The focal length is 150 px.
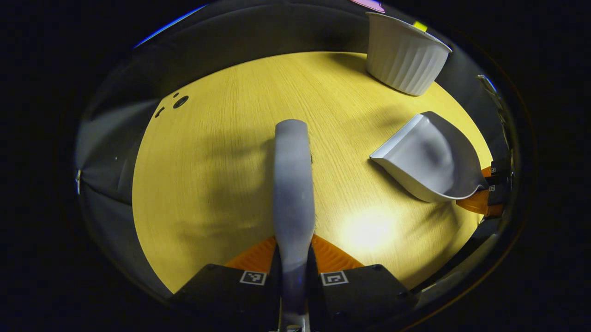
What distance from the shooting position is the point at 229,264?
2.60 inches

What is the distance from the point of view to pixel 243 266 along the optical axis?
6.5 centimetres

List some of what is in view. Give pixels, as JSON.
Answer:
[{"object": "grey plastic dustpan", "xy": [429, 159]}, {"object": "yellow wooden table", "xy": [221, 152]}, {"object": "white ribbed garbage bin", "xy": [404, 57]}]
